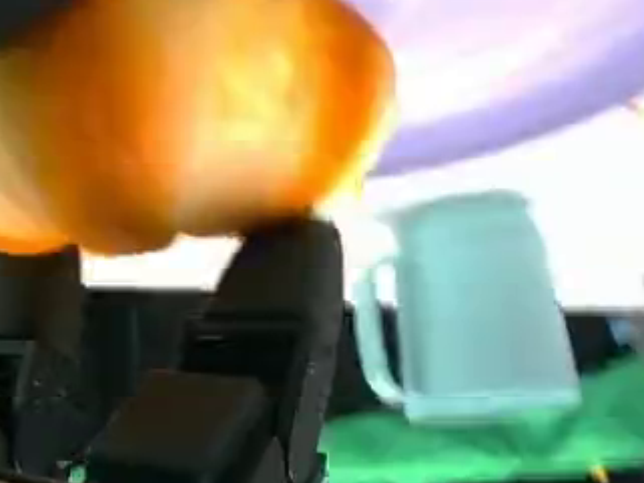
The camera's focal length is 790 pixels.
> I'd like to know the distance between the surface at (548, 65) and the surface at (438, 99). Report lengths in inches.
1.3
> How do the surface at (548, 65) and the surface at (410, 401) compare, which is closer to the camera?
surface at (548, 65)
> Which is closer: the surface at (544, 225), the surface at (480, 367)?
surface at (480, 367)
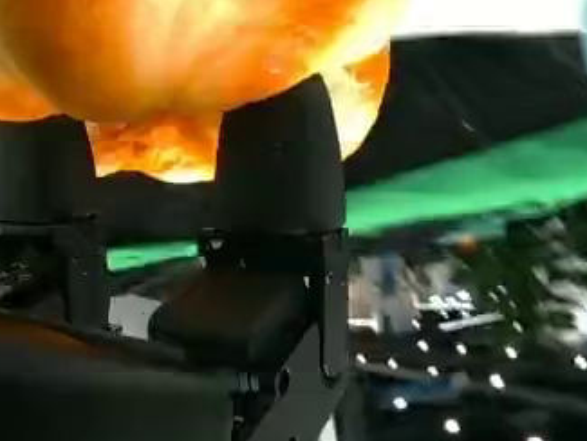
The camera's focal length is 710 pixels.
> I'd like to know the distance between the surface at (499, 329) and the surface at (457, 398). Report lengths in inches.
21.0
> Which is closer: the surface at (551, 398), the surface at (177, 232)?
surface at (177, 232)
